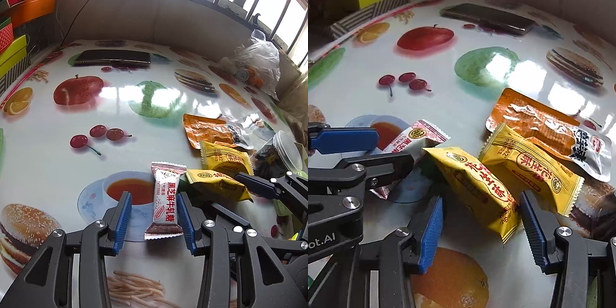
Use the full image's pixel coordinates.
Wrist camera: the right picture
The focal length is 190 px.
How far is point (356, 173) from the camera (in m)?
0.073
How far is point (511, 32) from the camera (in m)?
0.265
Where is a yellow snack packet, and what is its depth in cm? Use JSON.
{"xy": [476, 185], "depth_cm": 10.3}
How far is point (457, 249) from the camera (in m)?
0.110
